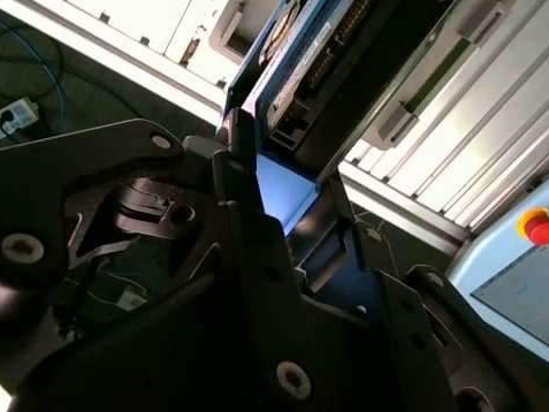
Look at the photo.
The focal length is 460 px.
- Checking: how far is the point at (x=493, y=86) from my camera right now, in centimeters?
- 44.2 cm from the camera.
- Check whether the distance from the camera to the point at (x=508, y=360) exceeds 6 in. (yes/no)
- no
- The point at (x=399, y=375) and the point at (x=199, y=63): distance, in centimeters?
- Close to 38.6 cm.
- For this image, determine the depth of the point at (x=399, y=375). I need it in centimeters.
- Depth: 8.0 cm.
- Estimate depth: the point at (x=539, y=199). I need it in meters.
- 0.469 m from the camera.
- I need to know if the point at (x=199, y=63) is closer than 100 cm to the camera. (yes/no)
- yes
